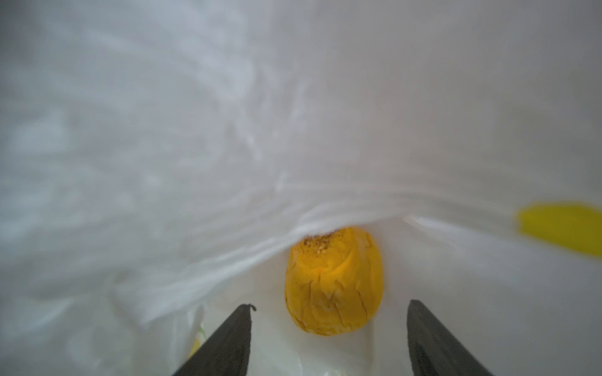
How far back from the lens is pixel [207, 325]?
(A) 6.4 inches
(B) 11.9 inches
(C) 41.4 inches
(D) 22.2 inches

A

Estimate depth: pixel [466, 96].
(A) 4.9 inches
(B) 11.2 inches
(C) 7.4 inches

C

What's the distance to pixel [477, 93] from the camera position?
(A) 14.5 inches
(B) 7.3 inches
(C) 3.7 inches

B

